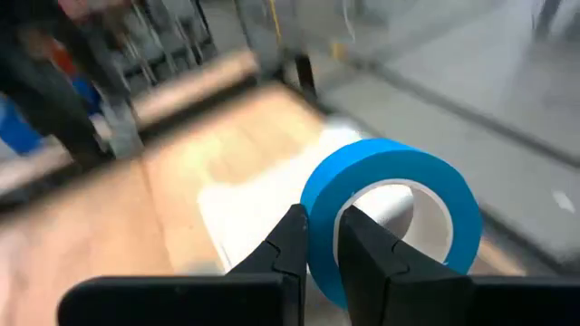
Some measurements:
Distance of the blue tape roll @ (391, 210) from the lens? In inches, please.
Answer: 10.1 in
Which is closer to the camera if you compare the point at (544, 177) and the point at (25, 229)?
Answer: the point at (25, 229)
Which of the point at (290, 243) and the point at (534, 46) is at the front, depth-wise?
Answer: the point at (290, 243)
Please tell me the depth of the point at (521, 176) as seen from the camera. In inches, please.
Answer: 52.5 in
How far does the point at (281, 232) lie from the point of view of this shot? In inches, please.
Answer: 3.1 in
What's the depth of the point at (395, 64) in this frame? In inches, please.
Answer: 86.8 in
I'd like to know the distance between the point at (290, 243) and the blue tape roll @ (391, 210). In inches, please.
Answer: 8.1 in
